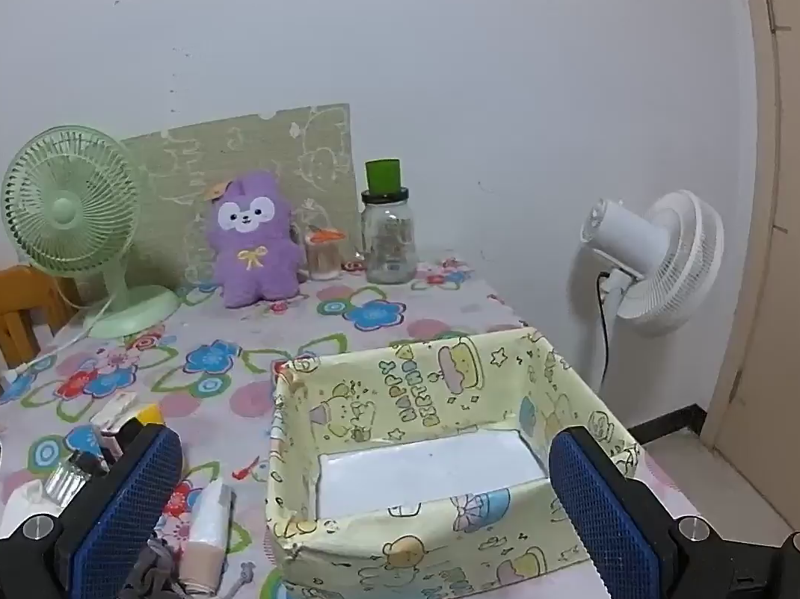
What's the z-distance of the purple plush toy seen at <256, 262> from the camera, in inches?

Approx. 26.5 inches

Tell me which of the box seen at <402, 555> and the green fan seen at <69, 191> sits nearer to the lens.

The box

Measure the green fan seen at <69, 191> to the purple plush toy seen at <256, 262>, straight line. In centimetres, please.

Approx. 29.6 centimetres

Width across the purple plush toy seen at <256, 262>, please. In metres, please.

Approx. 0.125 metres

